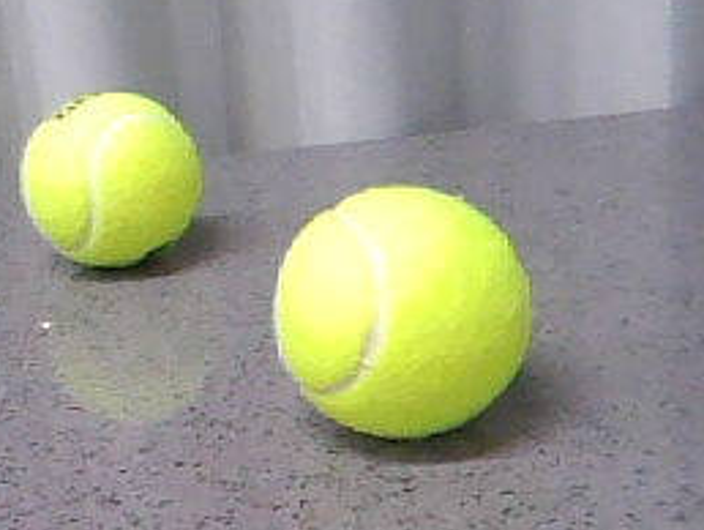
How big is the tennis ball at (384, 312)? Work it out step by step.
Actual size ≈ 6.5 cm
Opposite edges: (274, 312), (530, 312)
Apparent size = 530 − 274 = 256 px
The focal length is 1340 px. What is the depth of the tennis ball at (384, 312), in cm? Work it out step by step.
Distance = focal length × actual size / apparent size = 1340 × 6.5 / 256 = 34.0 cm
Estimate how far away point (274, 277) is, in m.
0.482
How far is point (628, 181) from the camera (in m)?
0.540
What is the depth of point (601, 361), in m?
0.386
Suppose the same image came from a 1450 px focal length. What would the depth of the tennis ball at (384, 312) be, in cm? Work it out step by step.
Distance = focal length × actual size / apparent size = 1450 × 6.5 / 256 = 36.8 cm
